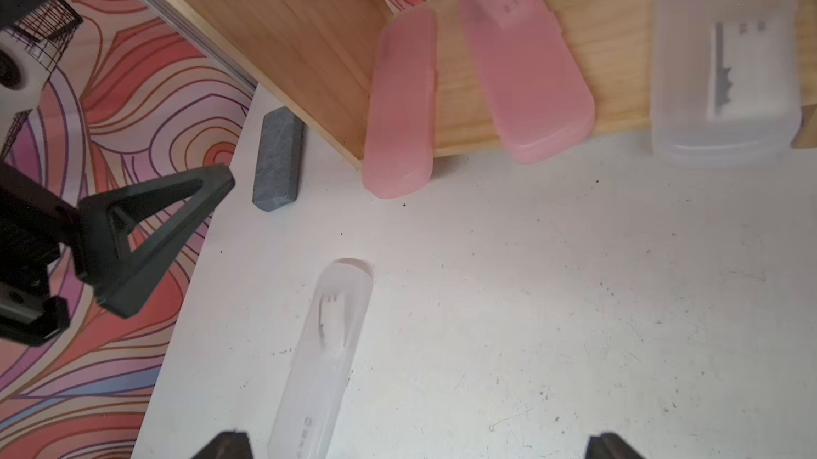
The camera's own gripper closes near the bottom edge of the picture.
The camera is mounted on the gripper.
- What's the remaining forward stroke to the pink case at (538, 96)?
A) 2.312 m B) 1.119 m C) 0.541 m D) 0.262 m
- D
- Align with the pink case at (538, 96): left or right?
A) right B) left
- A
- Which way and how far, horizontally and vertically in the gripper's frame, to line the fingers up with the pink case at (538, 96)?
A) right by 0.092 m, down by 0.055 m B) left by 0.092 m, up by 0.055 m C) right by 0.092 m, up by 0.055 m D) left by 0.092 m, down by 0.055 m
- C
